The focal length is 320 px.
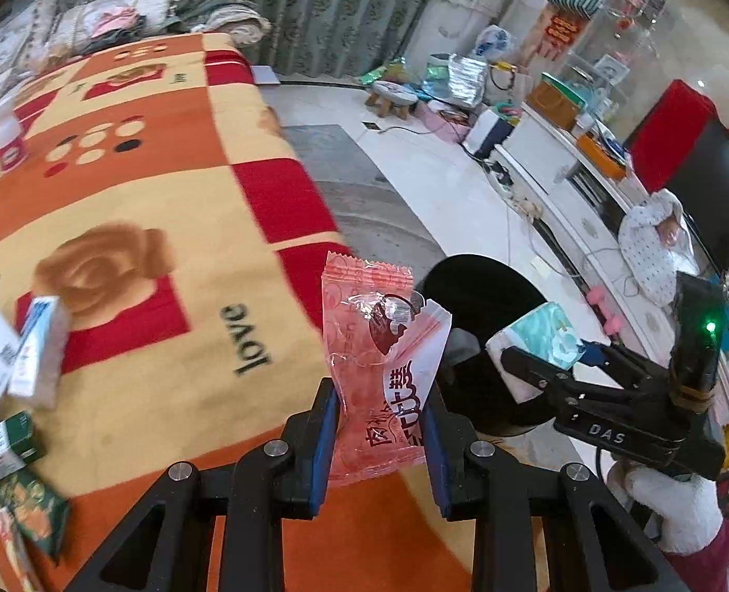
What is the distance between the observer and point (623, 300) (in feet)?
3.711

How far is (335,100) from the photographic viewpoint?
1615mm

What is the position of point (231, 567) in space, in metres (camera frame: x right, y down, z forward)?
(-0.025, 0.049, 0.039)

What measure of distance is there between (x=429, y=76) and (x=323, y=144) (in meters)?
1.054

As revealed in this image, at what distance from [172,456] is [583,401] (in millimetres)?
232

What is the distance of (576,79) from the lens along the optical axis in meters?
1.197

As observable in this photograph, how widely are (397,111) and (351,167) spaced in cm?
75.7

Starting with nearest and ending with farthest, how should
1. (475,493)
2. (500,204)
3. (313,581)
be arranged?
(475,493) < (313,581) < (500,204)

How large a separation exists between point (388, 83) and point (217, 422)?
1.972 m

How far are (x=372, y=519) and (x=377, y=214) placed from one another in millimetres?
1018

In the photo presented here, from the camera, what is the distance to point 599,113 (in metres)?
1.185

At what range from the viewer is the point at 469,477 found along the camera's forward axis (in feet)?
0.222

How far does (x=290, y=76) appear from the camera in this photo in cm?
168.7

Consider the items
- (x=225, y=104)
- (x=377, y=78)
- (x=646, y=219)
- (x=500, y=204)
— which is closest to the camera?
(x=225, y=104)

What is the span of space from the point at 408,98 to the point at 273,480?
1.918 metres

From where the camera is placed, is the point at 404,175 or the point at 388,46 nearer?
the point at 404,175

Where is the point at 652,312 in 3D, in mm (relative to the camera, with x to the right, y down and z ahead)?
(1279, 54, 1001)

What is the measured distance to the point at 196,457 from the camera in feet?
0.498

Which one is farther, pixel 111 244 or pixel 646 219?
pixel 646 219

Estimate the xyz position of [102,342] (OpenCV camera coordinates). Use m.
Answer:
(-0.182, 0.029, 0.166)

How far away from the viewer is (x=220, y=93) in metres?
0.389

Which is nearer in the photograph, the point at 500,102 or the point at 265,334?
the point at 265,334

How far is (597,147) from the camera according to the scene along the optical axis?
41.66 inches
